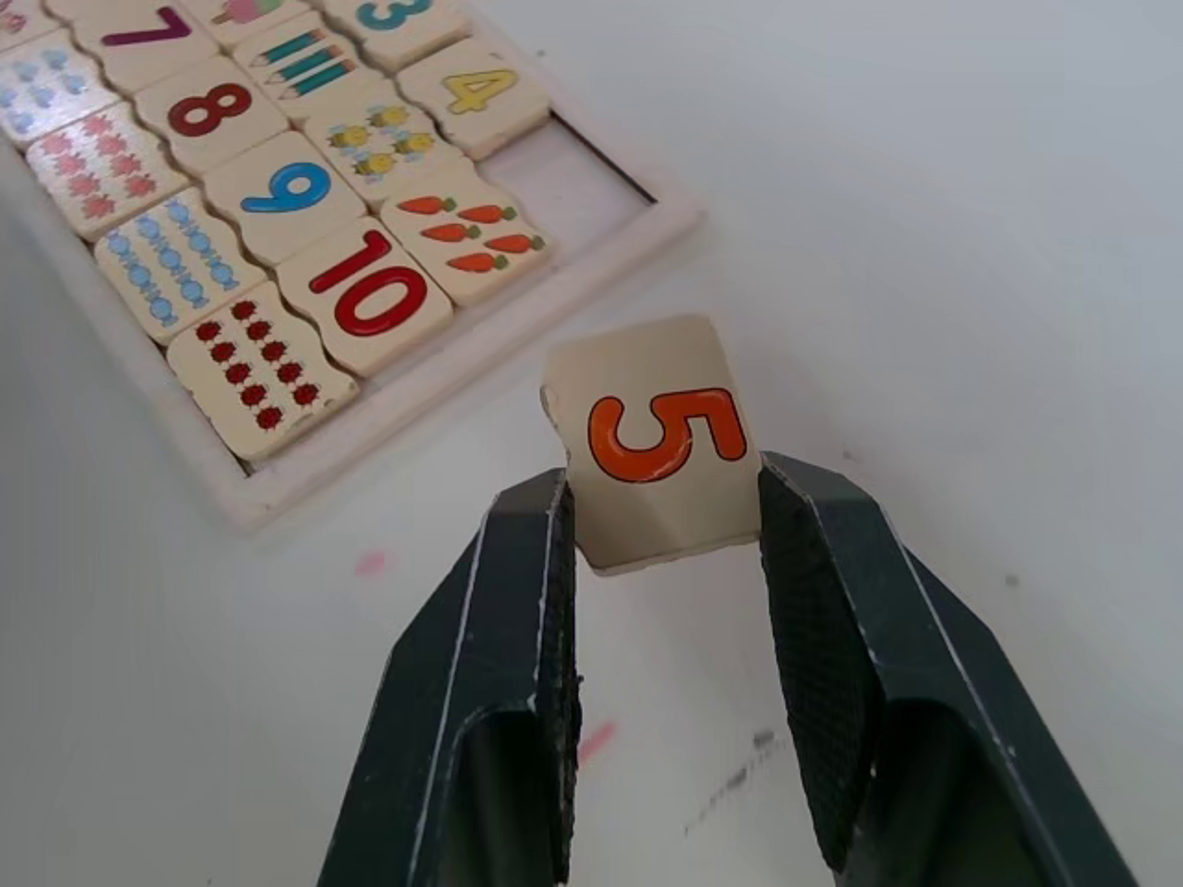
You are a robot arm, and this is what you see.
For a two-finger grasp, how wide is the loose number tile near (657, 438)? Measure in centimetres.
2.5
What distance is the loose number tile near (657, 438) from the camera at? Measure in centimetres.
9.9
